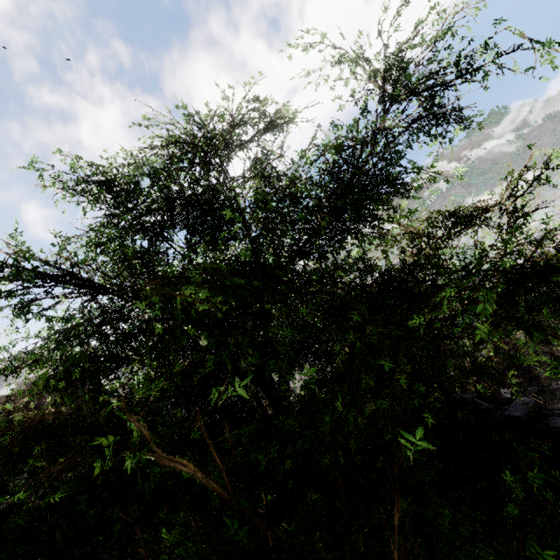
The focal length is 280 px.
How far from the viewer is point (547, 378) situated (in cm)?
1272

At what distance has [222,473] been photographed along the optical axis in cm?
133

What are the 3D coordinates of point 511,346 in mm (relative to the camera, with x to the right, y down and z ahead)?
(14723, 4203, 17812)

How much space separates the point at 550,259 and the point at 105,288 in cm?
425

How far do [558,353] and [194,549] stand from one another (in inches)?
800

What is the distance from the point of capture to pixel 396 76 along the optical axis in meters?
2.80

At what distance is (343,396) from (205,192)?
3624 mm

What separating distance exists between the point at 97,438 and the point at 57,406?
21.0ft

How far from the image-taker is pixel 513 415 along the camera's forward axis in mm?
5234

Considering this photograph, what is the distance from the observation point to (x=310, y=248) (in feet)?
12.4

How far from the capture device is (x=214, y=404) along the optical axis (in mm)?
6031

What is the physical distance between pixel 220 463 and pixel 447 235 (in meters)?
6.11

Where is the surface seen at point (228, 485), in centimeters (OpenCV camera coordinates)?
(-24, 96, 132)

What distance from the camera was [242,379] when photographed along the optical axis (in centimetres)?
732

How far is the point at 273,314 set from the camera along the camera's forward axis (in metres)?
3.74

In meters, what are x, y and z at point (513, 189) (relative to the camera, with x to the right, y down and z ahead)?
(3.96, -1.54, 4.76)

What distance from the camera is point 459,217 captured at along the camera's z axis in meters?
5.82
